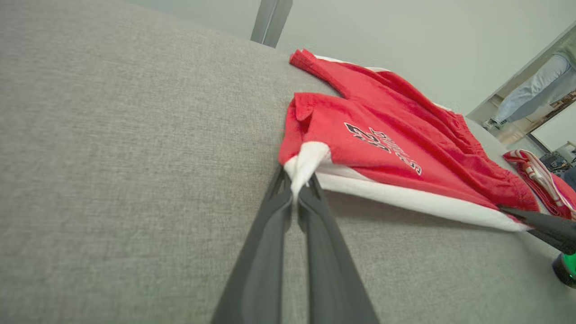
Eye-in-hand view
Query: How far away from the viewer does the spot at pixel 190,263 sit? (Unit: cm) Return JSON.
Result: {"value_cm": 10.4}
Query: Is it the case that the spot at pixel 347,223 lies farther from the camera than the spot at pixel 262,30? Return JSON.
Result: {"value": false}
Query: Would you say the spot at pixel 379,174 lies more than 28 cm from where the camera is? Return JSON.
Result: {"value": false}
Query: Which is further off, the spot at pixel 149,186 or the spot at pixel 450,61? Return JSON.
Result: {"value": "spot at pixel 450,61"}
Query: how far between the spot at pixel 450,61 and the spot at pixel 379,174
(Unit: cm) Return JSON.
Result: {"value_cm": 85.0}
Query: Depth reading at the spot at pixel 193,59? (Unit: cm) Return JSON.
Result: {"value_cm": 20.5}
